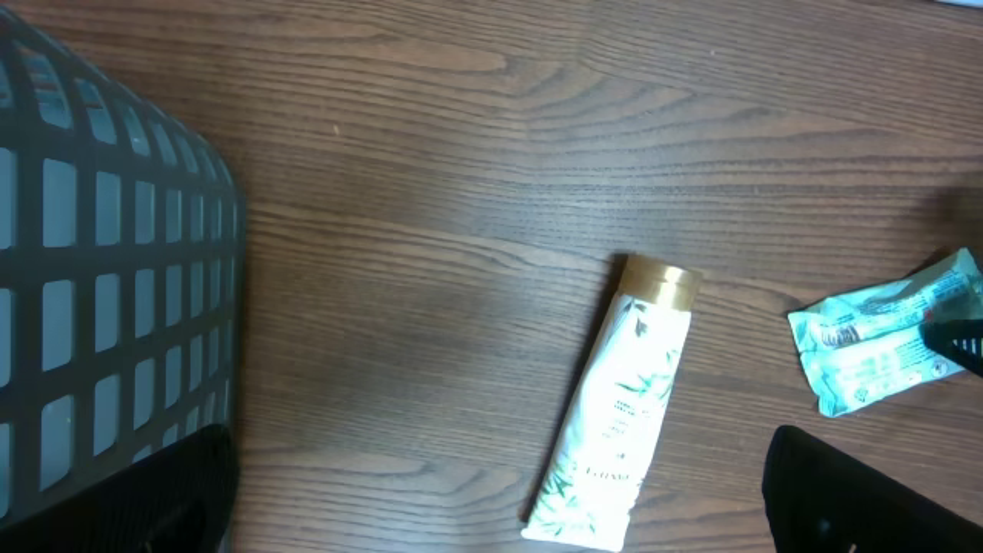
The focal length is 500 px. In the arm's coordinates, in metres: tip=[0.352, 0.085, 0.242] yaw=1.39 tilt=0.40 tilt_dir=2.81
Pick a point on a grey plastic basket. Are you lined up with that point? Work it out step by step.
Grey plastic basket: pixel (125, 206)
Going straight down, the gripper lands at: (468, 306)
Offset right in the image ≈ -0.127 m
Offset up in the image ≈ 0.053 m
Image right, in the arm's axes = (cos(yaw), sin(yaw)) = (cos(1.39), sin(1.39)) = (0.180, 0.984)
Image up, in the arm's axes = (-sin(yaw), cos(yaw)) = (-0.984, 0.180)
Move = offset right × image right + offset up × image up = -0.127 × (0.180, 0.984) + 0.053 × (-0.984, 0.180) = (-0.075, -0.115) m
New position = tip + move = (0.352, 0.085) + (-0.075, -0.115) = (0.277, -0.030) m
Distance to move = √((-0.075)² + (-0.115)²) = 0.137 m
Lined up (within 0.02 m)? 0.137 ≥ 0.02, so no
